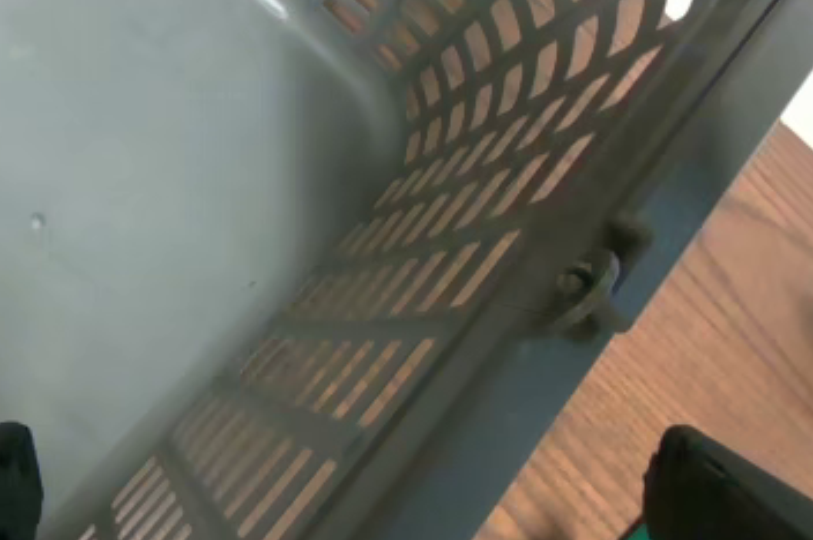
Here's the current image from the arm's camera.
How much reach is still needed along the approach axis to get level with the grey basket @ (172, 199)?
27.0 centimetres or so.

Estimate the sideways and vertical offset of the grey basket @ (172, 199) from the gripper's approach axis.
It's 8.4 centimetres left and 9.3 centimetres down.

